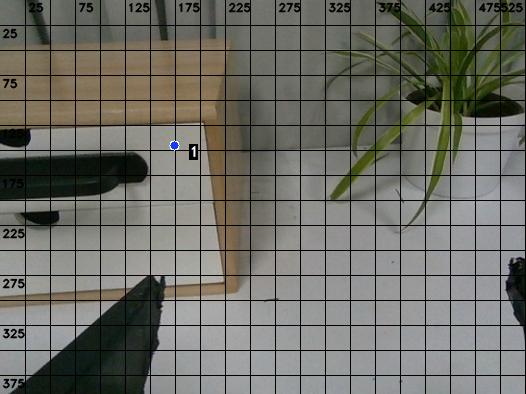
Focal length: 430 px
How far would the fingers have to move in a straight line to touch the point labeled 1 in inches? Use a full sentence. The separation between the fingertips and the point labeled 1 measures 11.1 inches.
